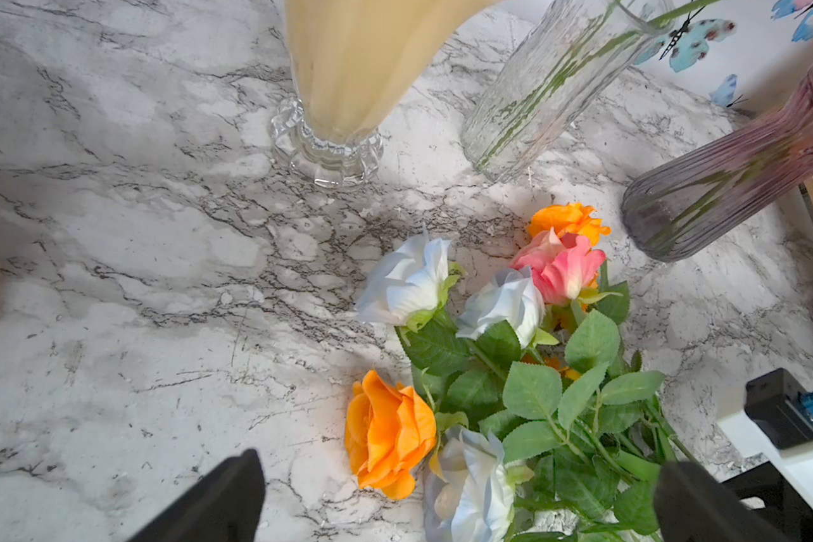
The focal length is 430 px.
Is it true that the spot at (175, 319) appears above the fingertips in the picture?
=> Yes.
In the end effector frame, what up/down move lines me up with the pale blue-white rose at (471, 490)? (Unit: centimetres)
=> Down 15.6 cm.
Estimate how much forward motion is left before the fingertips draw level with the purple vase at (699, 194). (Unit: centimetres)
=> Around 32.5 cm.
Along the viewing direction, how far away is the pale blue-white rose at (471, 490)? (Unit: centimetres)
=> Around 25.8 cm.
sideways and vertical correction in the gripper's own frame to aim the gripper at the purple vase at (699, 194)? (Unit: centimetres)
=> Right 23.5 cm / down 6.4 cm.
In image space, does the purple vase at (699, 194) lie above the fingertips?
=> Yes.
